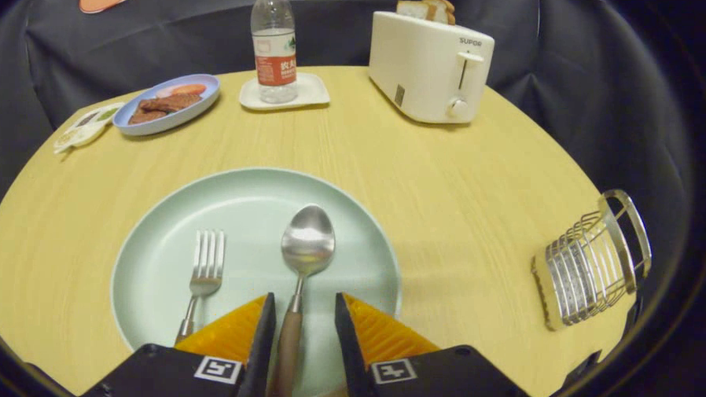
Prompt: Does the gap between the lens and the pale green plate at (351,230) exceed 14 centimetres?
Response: Yes

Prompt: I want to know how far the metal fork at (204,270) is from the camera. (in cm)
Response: 15.9 centimetres

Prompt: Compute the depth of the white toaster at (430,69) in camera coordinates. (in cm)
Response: 26.9 centimetres

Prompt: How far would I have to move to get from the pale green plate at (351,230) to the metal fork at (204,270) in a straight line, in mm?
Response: 118 millimetres

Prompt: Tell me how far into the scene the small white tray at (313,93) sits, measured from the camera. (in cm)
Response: 38.4 centimetres

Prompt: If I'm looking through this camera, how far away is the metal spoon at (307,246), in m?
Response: 0.177 metres

